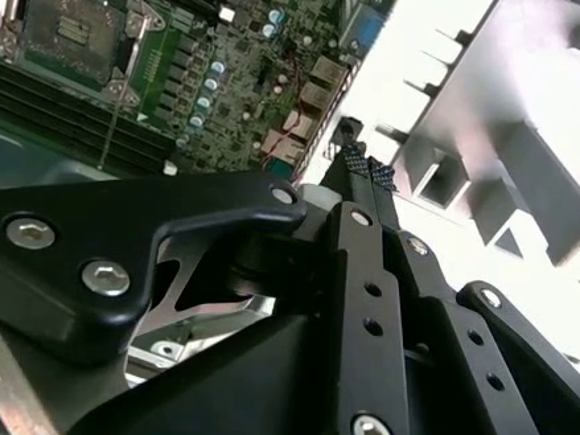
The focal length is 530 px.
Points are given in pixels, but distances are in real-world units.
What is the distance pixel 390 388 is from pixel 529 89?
33.1 centimetres

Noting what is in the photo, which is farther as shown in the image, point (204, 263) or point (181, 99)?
point (181, 99)

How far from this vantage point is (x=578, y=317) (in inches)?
17.93

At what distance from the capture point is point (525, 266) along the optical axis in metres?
0.43

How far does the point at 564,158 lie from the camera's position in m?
0.37

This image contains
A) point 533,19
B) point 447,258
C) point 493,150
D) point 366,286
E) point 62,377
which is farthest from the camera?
point 447,258

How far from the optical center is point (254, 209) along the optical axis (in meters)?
0.10

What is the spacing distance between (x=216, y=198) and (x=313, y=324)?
0.03 m

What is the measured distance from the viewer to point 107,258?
3.04 inches

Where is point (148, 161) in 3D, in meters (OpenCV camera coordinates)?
(-0.100, -0.040, 0.379)

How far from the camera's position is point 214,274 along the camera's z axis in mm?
108

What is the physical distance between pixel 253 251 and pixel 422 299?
3.5 cm

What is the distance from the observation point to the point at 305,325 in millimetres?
88

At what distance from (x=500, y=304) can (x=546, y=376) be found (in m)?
0.02

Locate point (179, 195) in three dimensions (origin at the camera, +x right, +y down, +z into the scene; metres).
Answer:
(-0.021, -0.004, 0.099)

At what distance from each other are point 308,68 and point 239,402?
0.948 ft

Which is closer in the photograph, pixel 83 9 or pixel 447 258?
pixel 83 9

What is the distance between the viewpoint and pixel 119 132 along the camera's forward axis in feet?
1.21

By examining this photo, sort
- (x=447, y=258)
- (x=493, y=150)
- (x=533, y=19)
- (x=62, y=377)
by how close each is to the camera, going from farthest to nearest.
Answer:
(x=447, y=258)
(x=493, y=150)
(x=533, y=19)
(x=62, y=377)

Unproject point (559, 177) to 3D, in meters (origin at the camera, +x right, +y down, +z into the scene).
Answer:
(0.156, -0.023, 0.294)

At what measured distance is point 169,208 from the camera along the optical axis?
94 millimetres

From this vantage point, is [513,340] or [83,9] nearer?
[513,340]

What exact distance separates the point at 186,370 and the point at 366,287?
3.8cm
